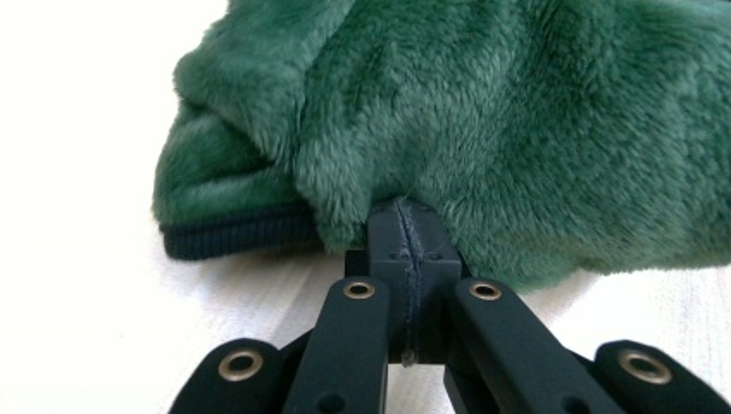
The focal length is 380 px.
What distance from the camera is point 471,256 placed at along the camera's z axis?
3.59 inches

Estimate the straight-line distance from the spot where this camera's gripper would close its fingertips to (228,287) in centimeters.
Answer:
5.5

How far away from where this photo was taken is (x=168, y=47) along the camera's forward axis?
0.522ft

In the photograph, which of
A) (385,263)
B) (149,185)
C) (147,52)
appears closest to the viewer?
(385,263)

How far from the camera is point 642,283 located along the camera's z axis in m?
0.118

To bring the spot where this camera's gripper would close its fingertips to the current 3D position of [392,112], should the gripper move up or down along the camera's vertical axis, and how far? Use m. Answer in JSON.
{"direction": "up", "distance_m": 0.032}

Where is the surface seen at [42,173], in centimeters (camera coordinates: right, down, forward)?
(-11.4, -1.2, 13.1)

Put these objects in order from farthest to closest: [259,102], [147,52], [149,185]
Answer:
[147,52] > [149,185] > [259,102]

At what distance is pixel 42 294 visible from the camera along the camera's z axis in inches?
4.43

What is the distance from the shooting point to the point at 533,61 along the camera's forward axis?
0.095 meters

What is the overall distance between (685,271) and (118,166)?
196 millimetres

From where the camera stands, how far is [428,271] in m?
0.077

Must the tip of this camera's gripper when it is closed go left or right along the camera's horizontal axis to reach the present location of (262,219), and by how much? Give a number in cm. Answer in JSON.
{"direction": "left", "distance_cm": 4.0}

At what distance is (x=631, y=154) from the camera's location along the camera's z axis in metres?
0.088

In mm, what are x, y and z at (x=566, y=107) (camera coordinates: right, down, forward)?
(50, -25, 93)

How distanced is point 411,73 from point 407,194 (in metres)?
0.031

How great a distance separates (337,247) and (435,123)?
0.041 m

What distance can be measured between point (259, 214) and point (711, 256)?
121 millimetres

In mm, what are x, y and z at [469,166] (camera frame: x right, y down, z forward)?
(29, -11, 103)

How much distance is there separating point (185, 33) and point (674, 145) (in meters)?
0.180

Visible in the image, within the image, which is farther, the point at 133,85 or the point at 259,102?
the point at 133,85

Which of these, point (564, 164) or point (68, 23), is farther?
point (68, 23)

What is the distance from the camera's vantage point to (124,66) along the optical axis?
0.505 ft

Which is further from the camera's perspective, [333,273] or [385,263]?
[333,273]

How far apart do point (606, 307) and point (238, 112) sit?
4.82 inches

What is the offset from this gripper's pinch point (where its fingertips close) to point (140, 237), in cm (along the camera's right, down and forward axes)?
(-8.3, 0.2, 0.8)

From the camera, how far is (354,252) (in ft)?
0.295
